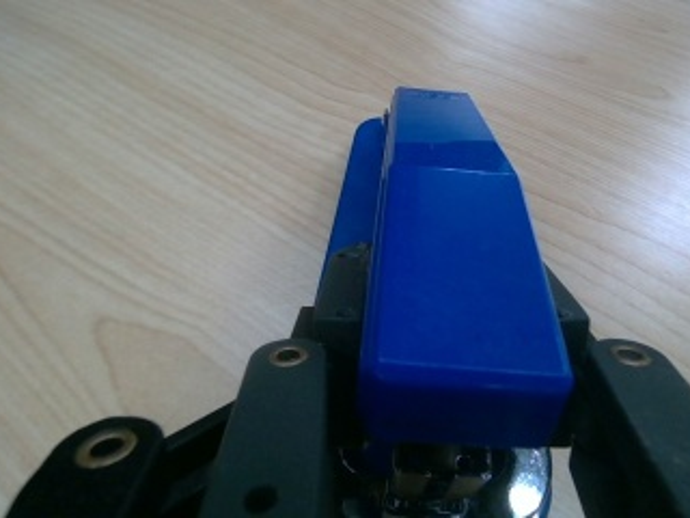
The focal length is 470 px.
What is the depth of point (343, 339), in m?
0.078
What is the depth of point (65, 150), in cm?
16.2
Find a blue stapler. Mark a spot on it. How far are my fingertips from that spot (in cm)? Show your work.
Where the fingertips would meet: at (430, 286), depth ≈ 11.2 cm
Blue stapler: at (445, 260), depth ≈ 7.8 cm
Ahead = object depth - fingertip depth = 7.8 - 11.2 = -3.4 cm
Right of the fingertips ≈ 0.0 cm
Down from the fingertips ≈ -0.6 cm
Distance = √(ahead² + right² + down²) = √((-3.4)² + 0.0² + (-0.6)²) = 3.5 cm
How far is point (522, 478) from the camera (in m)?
0.076
